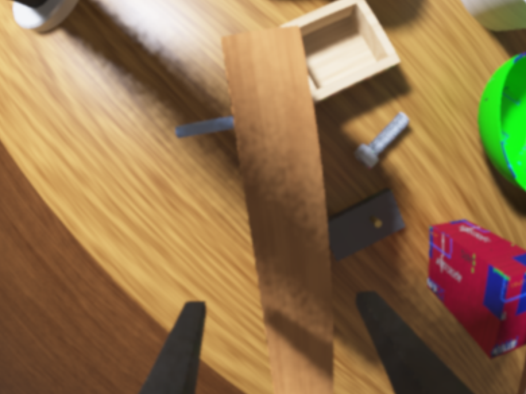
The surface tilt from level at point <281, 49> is 0°.
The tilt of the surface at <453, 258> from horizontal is 90°.
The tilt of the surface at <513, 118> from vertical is 90°.
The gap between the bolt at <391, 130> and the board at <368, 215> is 2.2cm.
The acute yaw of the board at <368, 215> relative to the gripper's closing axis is 26°.
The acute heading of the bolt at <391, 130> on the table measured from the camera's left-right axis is 45°.
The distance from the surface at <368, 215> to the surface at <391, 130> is 7.0cm.
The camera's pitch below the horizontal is 79°.
